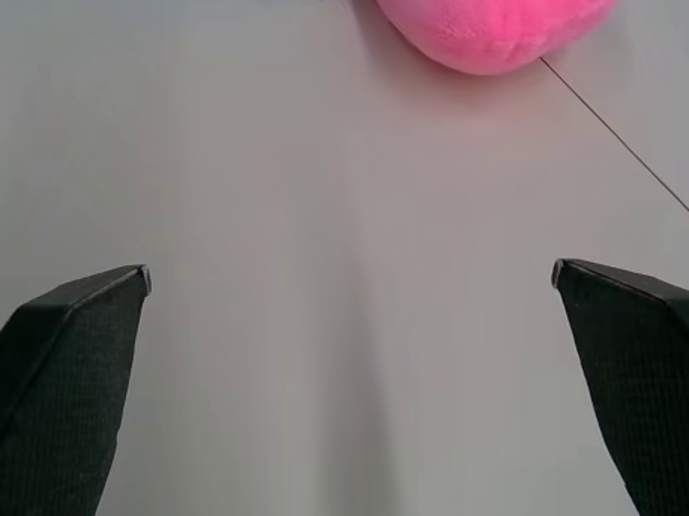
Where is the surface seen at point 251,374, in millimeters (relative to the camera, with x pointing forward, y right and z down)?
(165, -26, 32)

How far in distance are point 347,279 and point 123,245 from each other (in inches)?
2.68

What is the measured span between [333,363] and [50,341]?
0.368 feet

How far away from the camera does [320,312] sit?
0.180 metres

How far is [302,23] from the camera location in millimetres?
236

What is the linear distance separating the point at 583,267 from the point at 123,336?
72mm

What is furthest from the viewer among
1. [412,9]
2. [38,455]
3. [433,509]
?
[412,9]

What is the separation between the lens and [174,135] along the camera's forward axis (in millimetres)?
197

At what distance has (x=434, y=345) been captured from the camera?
182 millimetres

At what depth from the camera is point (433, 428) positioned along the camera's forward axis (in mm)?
170

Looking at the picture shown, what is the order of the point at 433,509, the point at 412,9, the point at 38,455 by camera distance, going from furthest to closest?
the point at 412,9 → the point at 433,509 → the point at 38,455

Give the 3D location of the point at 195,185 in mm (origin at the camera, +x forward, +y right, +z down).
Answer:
(190, -48, -24)

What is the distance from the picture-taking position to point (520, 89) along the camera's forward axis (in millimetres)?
250

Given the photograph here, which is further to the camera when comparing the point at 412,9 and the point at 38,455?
the point at 412,9

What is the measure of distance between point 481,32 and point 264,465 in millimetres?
157

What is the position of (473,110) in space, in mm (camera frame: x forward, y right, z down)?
(237, 52, -60)

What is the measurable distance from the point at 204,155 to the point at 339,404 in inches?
3.64

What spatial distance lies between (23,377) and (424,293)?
0.463ft

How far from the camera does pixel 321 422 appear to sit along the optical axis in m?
0.165

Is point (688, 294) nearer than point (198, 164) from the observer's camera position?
Yes

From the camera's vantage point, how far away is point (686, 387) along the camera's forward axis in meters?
0.069

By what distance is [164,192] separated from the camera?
7.33 inches

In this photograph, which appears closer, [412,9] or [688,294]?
[688,294]
